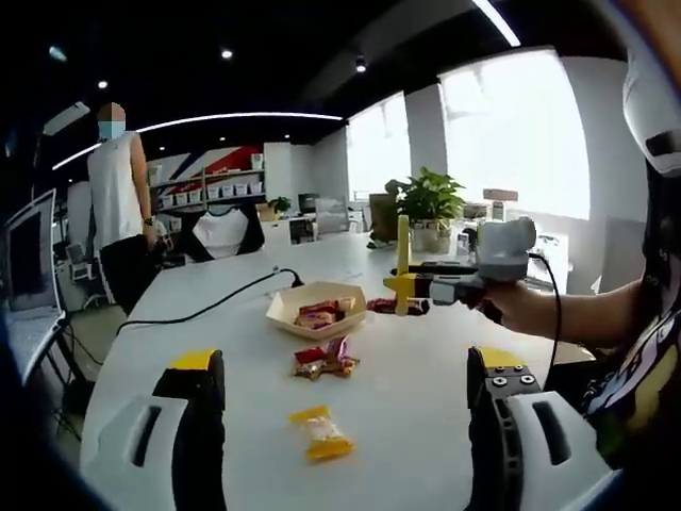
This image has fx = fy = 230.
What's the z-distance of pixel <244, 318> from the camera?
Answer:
~0.437 metres
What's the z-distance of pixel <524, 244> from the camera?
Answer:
~0.184 metres
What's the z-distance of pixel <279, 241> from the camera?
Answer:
~2.822 metres
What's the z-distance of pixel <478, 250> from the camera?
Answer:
~0.231 metres
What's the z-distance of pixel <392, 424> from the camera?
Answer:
~0.191 metres
